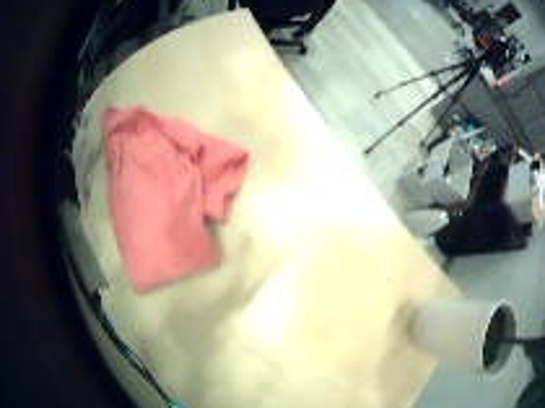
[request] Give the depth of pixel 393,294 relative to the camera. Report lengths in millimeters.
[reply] about 393 mm
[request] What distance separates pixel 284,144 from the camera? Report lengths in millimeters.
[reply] about 456 mm
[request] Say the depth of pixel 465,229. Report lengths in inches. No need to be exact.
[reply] about 31 in
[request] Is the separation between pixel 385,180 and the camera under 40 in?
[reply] no
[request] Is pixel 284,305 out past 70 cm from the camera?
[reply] no
